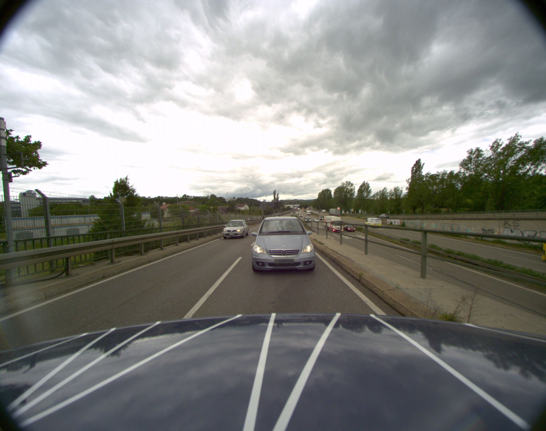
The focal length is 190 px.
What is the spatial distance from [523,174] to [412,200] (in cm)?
2158

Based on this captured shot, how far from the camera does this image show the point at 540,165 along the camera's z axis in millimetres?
40890

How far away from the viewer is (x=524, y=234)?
26.7 metres

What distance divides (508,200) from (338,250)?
59770 mm

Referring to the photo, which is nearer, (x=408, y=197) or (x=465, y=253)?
(x=465, y=253)

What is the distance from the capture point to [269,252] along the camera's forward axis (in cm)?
504

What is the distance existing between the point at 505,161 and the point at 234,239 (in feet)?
185

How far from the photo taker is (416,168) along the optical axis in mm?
66508

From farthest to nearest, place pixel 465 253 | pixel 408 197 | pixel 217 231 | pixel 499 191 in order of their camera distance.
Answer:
pixel 408 197, pixel 499 191, pixel 465 253, pixel 217 231

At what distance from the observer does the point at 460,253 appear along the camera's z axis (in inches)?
821

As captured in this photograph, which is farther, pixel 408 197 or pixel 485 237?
pixel 408 197

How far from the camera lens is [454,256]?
69.5 feet

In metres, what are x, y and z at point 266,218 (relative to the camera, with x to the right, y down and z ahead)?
(-2.70, 0.29, 71.28)

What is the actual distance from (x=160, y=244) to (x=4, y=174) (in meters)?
5.24

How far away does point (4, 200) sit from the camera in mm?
4143

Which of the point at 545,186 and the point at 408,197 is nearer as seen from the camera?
the point at 545,186

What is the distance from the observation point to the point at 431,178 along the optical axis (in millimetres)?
51725

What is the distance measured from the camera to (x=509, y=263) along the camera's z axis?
2057 centimetres

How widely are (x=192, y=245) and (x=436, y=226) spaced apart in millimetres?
50669

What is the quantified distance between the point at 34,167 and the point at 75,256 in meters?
3.54

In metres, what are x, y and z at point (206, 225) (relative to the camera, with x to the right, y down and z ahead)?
(-5.66, 0.65, 15.96)

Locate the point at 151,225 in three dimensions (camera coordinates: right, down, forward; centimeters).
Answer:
(-741, 45, 1160)

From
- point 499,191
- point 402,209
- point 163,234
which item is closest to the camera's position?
point 163,234
